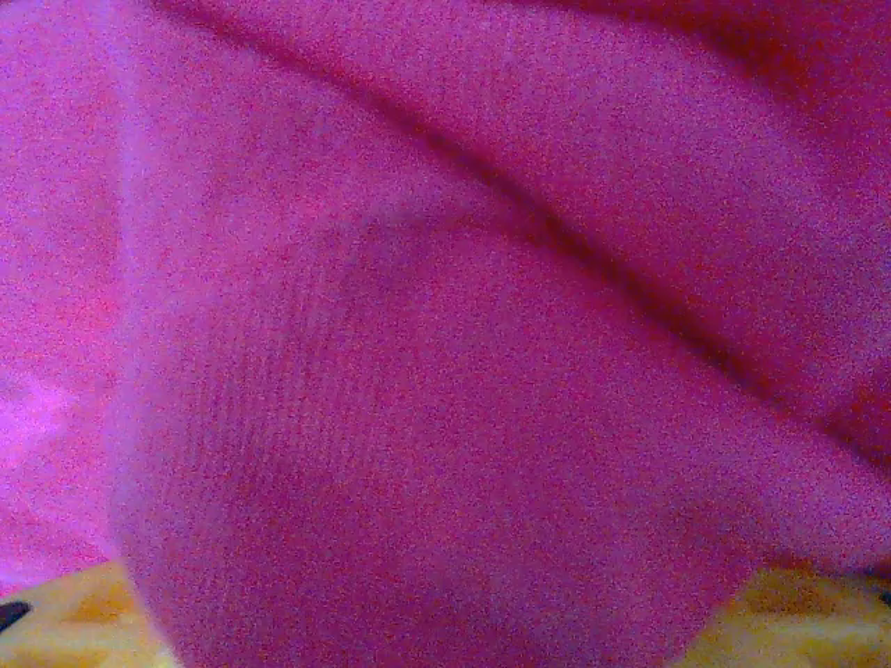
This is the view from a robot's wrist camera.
What's the lateral misalignment of the red fabric at 412,432 relative to the jaws? Reply in plain English.
It comes to 4 millimetres to the left.
camera to the red fabric at 412,432 distance pls
Reply in plain English.
The camera is 59 millimetres from the red fabric at 412,432.
wrist view, fingers at the red fabric at 412,432, up or down? Reply in plain English.
Camera frame says up.
